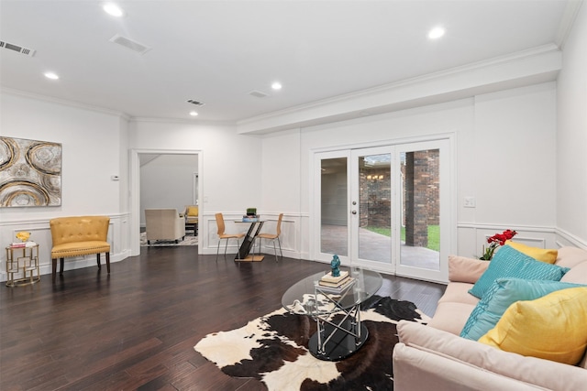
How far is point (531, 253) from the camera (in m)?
2.03
